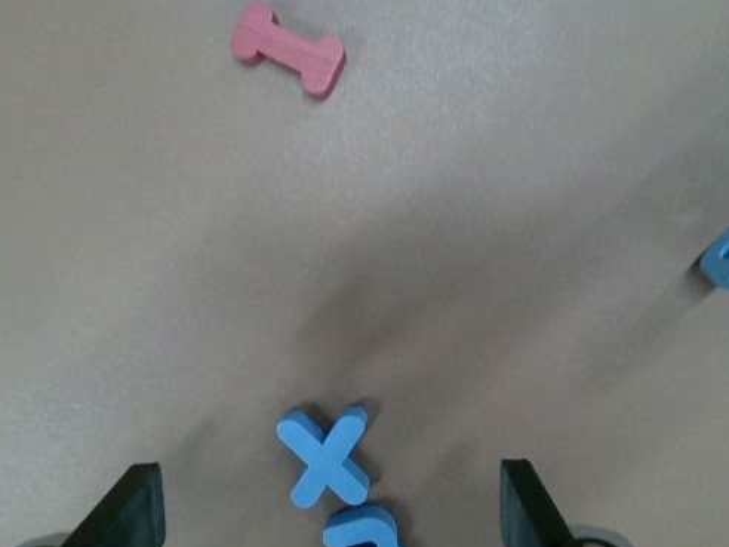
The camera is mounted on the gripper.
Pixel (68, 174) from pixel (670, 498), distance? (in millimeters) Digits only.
225
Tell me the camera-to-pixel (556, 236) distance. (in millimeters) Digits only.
178
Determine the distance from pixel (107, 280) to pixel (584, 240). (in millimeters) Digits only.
155
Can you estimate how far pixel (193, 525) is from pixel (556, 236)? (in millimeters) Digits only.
159
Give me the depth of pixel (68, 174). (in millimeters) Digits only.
185
